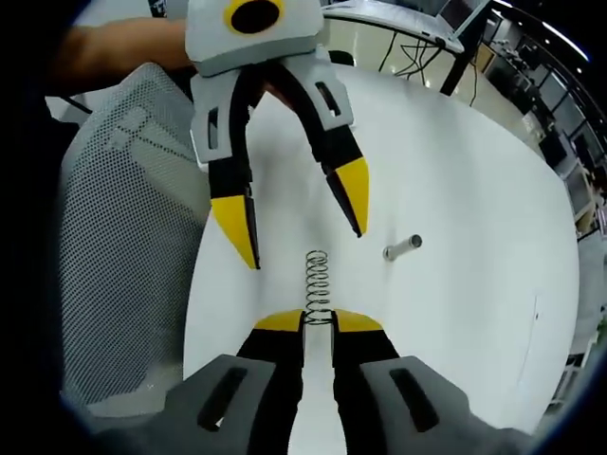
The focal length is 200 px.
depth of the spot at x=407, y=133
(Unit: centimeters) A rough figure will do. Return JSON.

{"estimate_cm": 26}

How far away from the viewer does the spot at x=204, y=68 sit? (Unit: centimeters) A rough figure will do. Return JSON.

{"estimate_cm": 8}

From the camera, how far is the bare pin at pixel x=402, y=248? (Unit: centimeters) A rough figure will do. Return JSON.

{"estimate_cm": 17}

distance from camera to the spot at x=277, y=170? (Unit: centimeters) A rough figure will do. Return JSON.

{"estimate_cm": 23}

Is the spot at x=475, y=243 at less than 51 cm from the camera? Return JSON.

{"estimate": true}

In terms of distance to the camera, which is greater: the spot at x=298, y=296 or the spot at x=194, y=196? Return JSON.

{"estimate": "spot at x=194, y=196"}

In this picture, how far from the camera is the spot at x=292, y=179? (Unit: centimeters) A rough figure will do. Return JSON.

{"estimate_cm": 23}

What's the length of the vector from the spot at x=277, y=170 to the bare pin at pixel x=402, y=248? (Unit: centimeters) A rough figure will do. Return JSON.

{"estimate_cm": 16}

